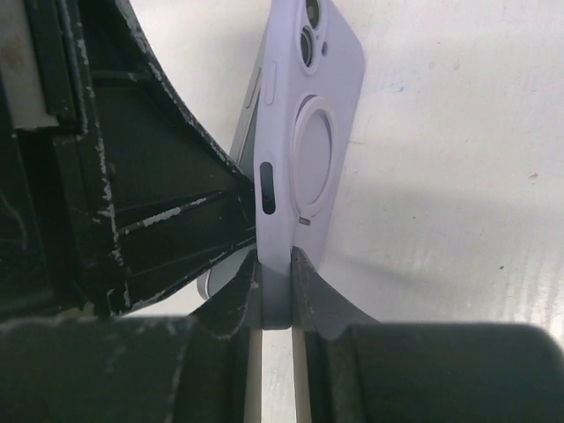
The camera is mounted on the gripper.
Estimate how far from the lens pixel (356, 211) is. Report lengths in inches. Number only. 7.2
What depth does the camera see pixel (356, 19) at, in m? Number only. 0.202
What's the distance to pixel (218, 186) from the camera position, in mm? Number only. 124
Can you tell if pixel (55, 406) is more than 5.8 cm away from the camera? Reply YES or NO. NO
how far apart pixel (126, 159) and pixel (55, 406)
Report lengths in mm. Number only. 74
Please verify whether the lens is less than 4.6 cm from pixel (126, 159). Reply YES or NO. NO
